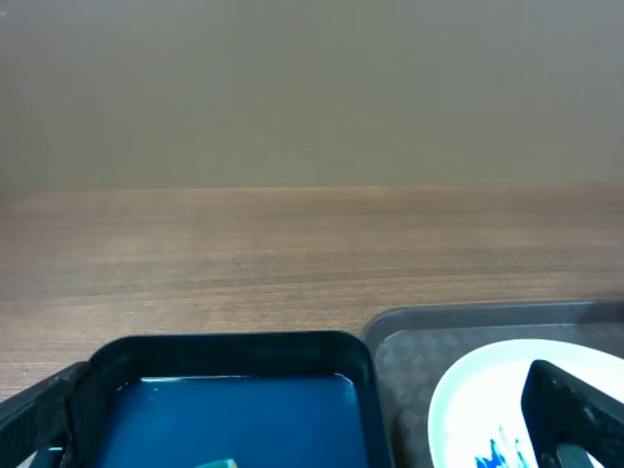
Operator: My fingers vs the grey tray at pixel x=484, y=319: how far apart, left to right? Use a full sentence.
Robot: The sideways correction needed to align the end effector with the grey tray at pixel x=484, y=319 is 14.4 centimeters right.
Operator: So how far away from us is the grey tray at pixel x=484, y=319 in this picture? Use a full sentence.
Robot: From where the picture was taken, the grey tray at pixel x=484, y=319 is about 35.6 centimeters away.
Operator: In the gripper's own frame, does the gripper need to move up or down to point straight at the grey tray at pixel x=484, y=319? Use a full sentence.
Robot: To aim directly at the grey tray at pixel x=484, y=319, the end effector must shift, in its own frame, down.
